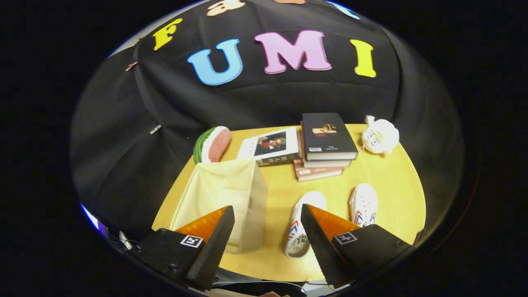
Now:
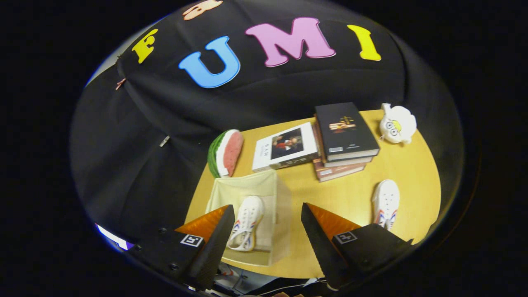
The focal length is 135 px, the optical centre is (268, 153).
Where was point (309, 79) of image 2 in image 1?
[302, 90]
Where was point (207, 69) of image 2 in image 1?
[212, 67]
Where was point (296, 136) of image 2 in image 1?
[280, 138]
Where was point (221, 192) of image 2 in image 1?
[200, 178]
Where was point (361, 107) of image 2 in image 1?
[346, 119]
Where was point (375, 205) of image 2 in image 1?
[352, 206]
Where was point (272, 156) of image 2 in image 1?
[255, 153]
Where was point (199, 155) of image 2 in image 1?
[186, 150]
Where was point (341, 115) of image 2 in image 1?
[324, 122]
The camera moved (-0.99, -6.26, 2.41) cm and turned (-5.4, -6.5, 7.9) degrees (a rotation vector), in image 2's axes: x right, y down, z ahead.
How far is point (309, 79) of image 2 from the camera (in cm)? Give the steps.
Match in image 1: (302, 90)
Lens distortion: too large to triangulate
Depth ≈ 59.0 cm
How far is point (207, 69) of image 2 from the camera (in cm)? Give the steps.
Match in image 1: (212, 67)
Lens distortion: too large to triangulate
Depth ≈ 55.0 cm
